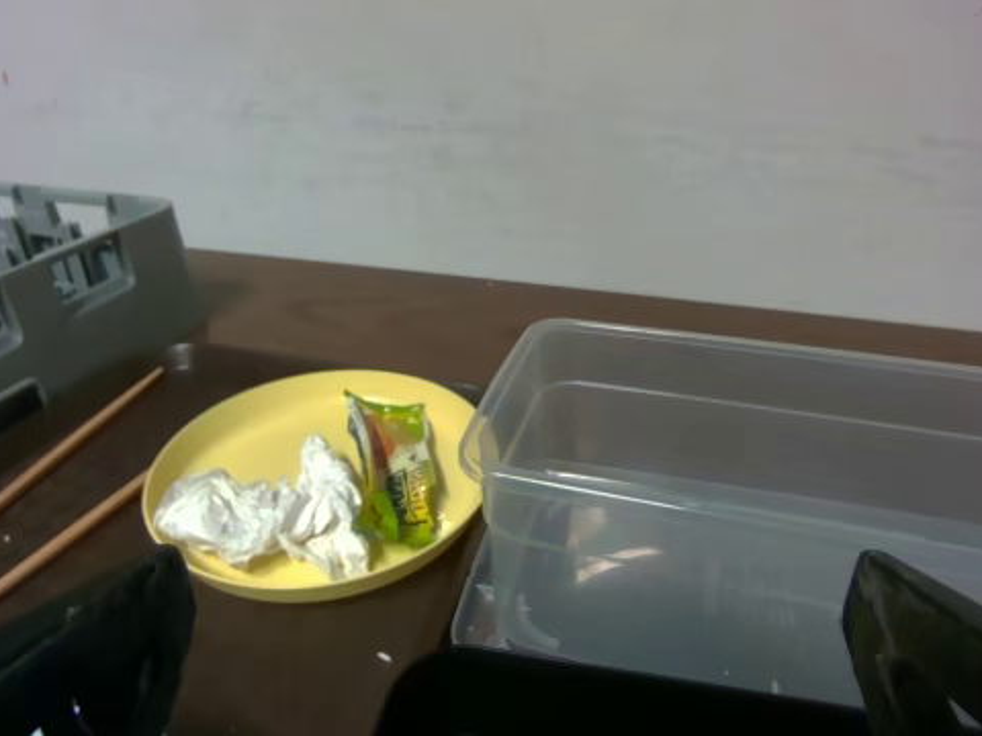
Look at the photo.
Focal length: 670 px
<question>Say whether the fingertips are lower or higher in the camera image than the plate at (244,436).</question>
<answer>lower</answer>
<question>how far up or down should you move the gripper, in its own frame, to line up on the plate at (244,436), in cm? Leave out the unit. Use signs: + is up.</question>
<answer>-13.5</answer>
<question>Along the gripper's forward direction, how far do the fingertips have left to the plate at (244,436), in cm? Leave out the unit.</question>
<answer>27.4</answer>
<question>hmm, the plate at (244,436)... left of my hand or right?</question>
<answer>left</answer>
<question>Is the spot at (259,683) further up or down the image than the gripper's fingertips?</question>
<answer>down</answer>
